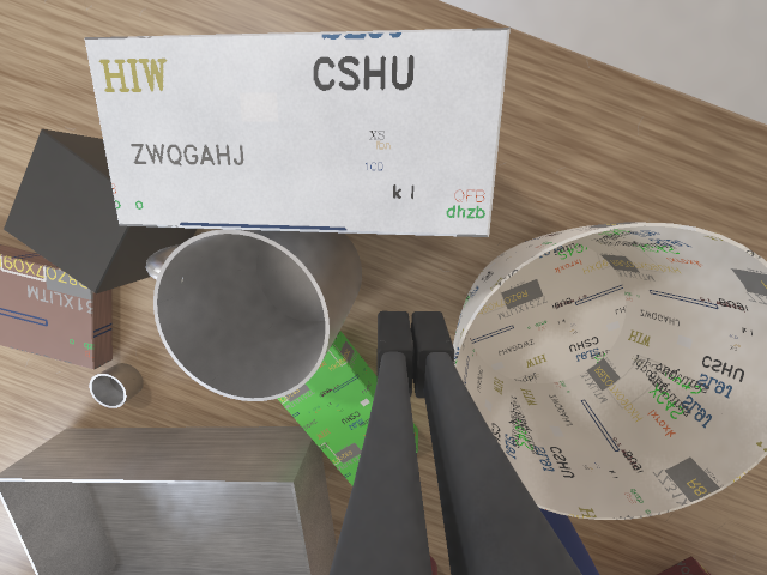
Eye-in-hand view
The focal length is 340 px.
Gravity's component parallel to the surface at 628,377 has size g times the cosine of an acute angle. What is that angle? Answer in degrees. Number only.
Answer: 14
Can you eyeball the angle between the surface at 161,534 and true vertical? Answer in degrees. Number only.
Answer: 90
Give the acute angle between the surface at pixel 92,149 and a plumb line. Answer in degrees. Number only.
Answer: 0
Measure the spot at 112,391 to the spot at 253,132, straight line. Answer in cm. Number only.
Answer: 32.2
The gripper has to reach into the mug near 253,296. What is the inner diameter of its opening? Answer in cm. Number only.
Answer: 8.2
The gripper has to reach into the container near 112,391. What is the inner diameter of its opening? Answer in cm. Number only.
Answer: 2.9
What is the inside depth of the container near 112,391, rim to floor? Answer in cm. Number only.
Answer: 1.7
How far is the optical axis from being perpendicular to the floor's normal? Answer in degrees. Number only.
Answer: 73
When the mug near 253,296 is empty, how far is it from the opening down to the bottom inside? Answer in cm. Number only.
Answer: 10.2
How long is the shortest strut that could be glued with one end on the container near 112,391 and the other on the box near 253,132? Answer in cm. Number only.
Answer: 20.5
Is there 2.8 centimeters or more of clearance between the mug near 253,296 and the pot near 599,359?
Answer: Yep
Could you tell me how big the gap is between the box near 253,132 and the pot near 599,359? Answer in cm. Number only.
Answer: 2.9
